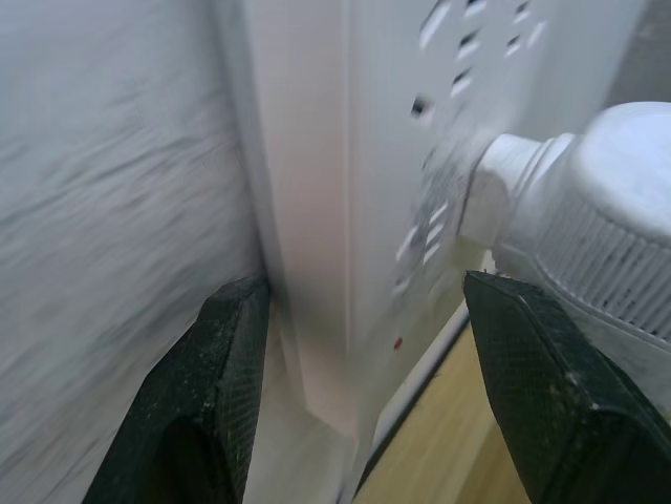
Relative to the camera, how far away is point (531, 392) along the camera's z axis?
66 mm

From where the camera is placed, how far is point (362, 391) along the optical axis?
109 mm

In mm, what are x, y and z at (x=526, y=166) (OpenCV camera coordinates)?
(47, -21, 100)

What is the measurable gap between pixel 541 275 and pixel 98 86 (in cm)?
9.5

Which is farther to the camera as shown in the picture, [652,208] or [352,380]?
[352,380]

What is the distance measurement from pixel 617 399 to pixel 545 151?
0.201ft

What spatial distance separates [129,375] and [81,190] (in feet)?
0.14

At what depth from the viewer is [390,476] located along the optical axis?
0.31 metres

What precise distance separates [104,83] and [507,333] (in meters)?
0.08

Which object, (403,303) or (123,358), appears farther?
(403,303)

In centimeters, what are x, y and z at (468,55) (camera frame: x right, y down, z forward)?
(2.5, -3.7, 7.8)

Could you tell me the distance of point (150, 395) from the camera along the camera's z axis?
0.06 metres

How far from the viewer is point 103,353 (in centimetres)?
7.8

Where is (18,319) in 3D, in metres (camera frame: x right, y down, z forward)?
(-0.049, 0.011, 0.063)

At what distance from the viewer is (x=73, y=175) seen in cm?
6.2

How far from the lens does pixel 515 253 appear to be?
0.10m

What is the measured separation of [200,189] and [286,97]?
0.093 feet

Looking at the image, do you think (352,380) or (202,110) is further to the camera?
(352,380)

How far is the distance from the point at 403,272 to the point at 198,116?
2.19 inches

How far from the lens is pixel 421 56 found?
6.6 centimetres

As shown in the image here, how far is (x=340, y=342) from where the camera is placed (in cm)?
9.3
